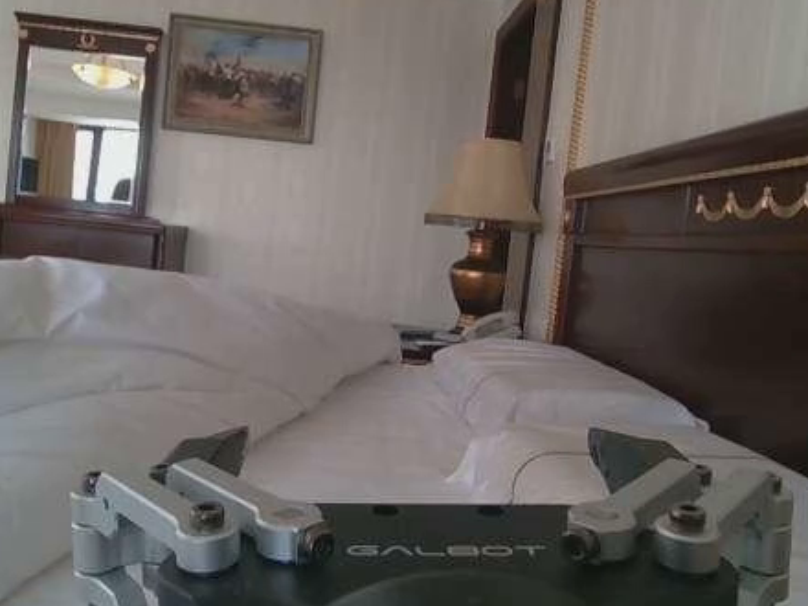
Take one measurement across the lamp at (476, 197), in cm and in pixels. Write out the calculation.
Physical size ≈ 55.3 cm
Opposite edges: (462, 145), (502, 294)
Size in pixels = sqrt((502 - 462)^2 + (294 - 145)^2) = 154 px
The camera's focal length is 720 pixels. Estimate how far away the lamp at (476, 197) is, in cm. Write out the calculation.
Depth = focal length * physical size / size in pixels = 720 * 55.3 / 154 = 258.5 cm
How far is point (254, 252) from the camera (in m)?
3.80
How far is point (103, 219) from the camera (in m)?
3.33
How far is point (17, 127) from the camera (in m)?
3.63
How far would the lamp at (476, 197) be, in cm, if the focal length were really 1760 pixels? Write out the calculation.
Depth = focal length * physical size / size in pixels = 1760 * 55.3 / 154 = 632.0 cm
